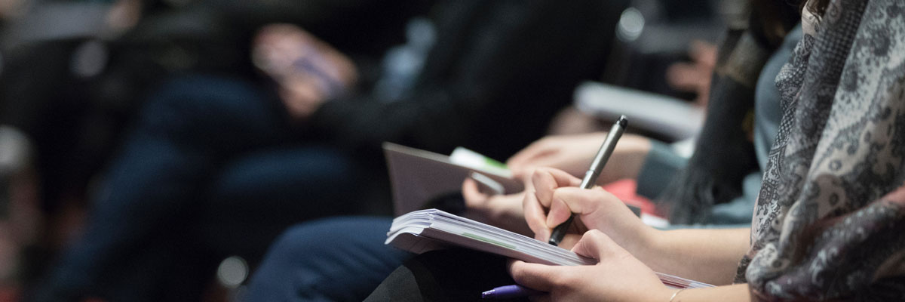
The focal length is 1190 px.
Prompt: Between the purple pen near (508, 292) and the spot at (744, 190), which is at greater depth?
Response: spot at (744, 190)

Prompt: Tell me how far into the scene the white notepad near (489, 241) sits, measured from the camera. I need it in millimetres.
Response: 1008

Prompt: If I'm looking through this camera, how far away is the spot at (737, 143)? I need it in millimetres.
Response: 1342

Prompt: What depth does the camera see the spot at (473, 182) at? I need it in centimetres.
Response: 128.9

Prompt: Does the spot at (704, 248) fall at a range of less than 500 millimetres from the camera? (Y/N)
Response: N.

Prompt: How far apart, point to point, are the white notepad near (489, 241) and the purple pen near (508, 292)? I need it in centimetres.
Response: 5.8

